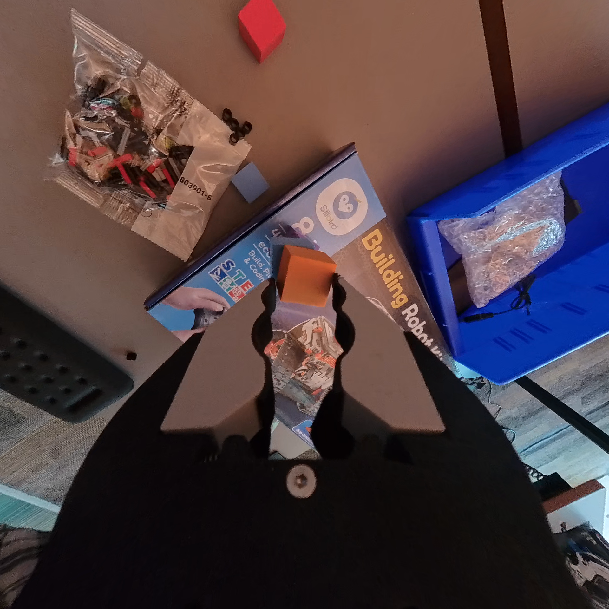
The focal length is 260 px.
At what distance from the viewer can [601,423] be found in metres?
2.047

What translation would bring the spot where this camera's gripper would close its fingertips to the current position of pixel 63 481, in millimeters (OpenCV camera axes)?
(-1244, 931, 1166)

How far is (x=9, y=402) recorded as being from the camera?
107.5cm

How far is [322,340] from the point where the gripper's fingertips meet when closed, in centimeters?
13.2

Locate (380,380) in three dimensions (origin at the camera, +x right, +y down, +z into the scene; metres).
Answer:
(0.022, 0.022, 0.075)

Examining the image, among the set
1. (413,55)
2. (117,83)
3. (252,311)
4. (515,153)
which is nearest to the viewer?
(252,311)

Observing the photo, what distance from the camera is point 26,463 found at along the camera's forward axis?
122.3cm

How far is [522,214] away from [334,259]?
193 millimetres

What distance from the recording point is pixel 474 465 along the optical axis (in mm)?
56

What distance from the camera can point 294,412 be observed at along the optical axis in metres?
0.311

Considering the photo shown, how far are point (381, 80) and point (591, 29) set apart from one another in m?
0.212

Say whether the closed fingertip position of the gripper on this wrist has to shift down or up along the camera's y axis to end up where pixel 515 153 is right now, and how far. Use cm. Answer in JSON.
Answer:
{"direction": "up", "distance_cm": 14.9}

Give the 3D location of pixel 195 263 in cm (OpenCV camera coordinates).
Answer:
(-9.3, -3.5, 21.7)

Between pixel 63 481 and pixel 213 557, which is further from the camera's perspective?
pixel 63 481

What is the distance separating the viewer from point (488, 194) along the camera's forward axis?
0.691 ft

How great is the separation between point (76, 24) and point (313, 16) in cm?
16.8

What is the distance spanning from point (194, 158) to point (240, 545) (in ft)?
0.861

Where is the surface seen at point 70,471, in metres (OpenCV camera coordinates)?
(-1.186, 0.848, 1.295)

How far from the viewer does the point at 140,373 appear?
1.039 ft

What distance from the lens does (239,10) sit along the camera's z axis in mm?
196

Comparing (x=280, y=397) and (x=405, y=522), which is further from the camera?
(x=280, y=397)

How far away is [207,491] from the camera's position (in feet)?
0.157

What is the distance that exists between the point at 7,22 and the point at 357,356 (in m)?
0.325

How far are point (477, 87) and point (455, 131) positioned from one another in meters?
0.038

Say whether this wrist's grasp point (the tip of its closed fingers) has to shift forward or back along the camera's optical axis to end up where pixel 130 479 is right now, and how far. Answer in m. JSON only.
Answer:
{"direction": "back", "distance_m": 0.100}

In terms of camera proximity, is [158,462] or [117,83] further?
[117,83]

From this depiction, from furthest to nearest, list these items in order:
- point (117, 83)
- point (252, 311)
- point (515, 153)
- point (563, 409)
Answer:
point (563, 409) → point (515, 153) → point (117, 83) → point (252, 311)
